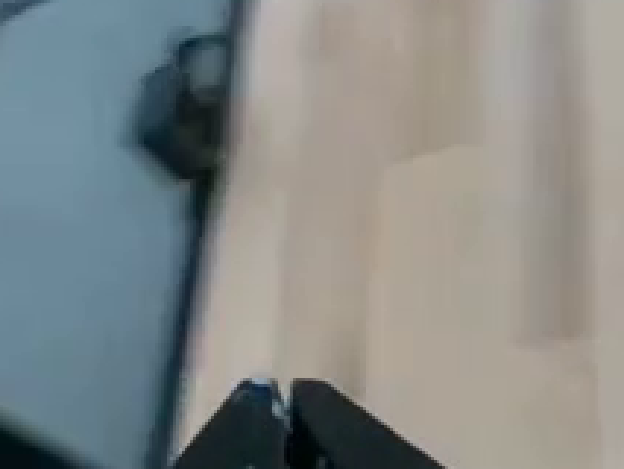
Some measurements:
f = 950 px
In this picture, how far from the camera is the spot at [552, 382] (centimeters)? Approximately 35.4 cm
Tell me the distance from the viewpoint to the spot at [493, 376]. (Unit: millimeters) Approximately 367 mm
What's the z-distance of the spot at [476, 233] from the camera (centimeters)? Approximately 40.4 cm
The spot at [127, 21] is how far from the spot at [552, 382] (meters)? Approximately 2.181 m
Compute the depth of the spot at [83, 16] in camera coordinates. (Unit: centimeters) Approximately 250.9 cm
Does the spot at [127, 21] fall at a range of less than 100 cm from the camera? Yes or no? No
